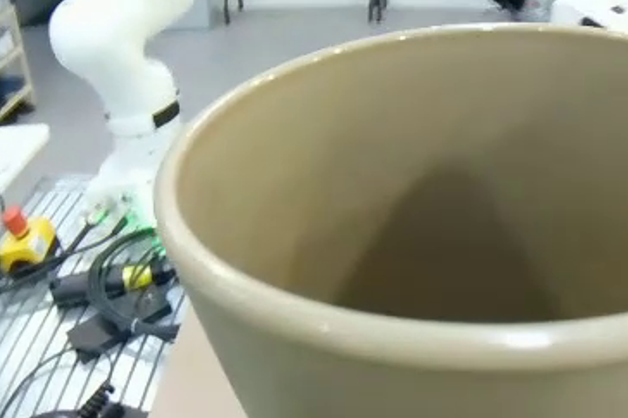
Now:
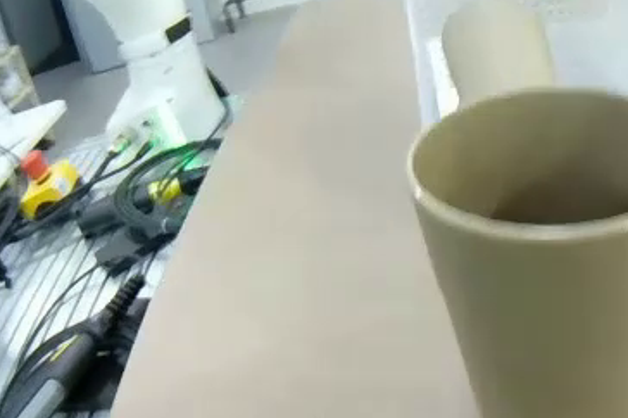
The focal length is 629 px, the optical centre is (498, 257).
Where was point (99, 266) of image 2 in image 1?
[70, 350]
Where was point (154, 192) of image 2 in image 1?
[127, 278]
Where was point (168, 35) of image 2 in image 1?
[155, 119]
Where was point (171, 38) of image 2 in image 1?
[158, 123]
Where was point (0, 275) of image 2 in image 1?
out of view
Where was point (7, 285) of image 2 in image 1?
out of view
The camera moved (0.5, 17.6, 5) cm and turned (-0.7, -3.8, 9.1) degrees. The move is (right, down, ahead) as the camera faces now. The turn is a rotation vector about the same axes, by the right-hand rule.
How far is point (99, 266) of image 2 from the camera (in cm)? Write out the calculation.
Same point in image 1: (70, 350)
Lens distortion: too large to triangulate
Depth by eye ≈ 64.3 cm
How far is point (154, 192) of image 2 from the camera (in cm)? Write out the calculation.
Same point in image 1: (127, 278)
Lens distortion: too large to triangulate
Depth by eye ≈ 72.6 cm
